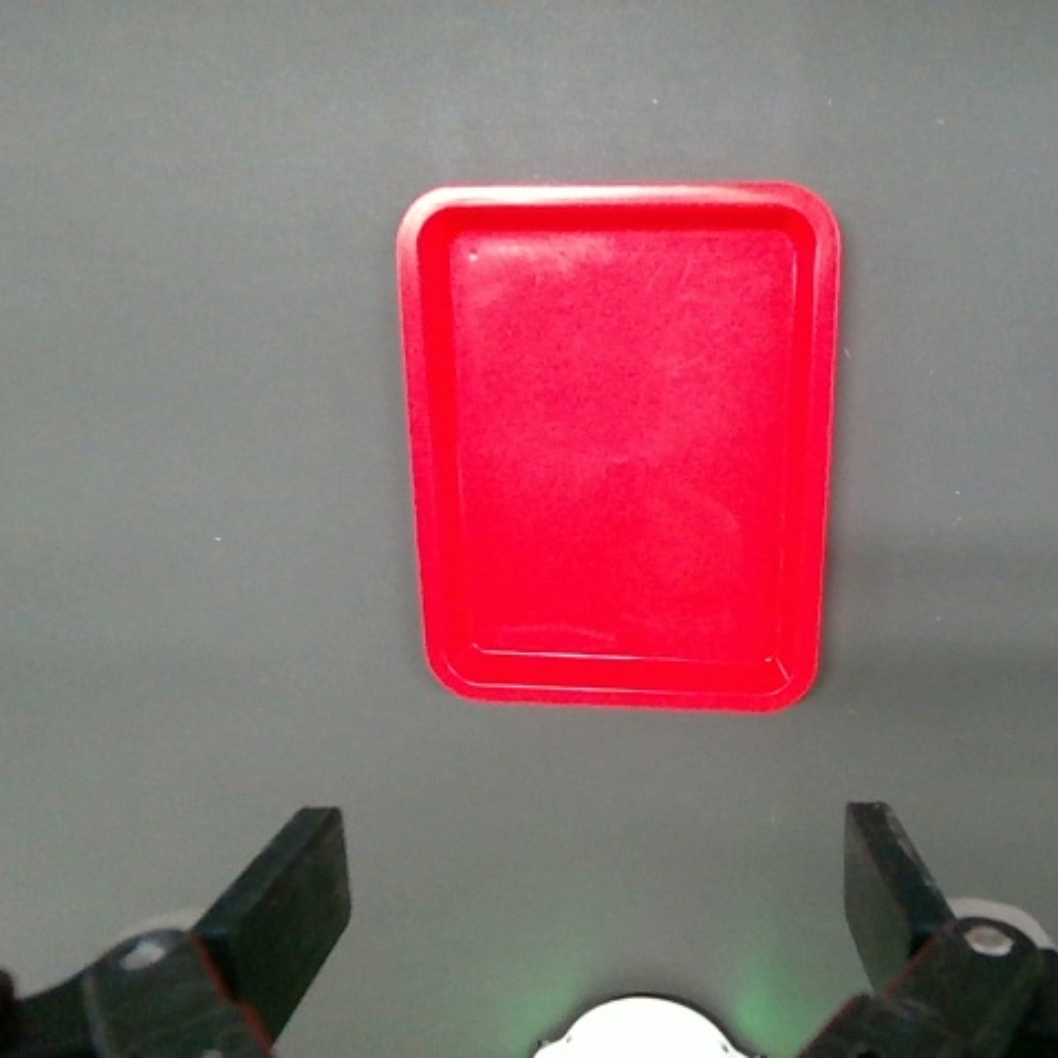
The physical width of the red tray comes out to 26.8 cm.
The camera is separated from the red tray by 56.1 cm.
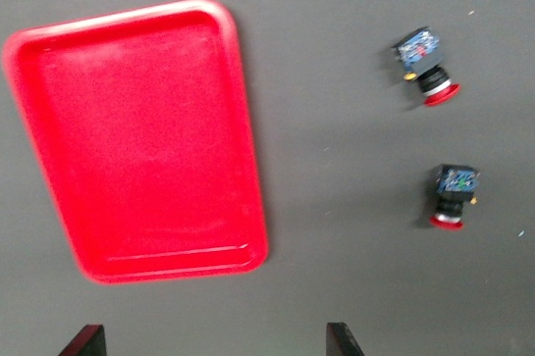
The physical width of the tray comes out to 27.0 cm.
The camera is separated from the tray by 48.4 cm.
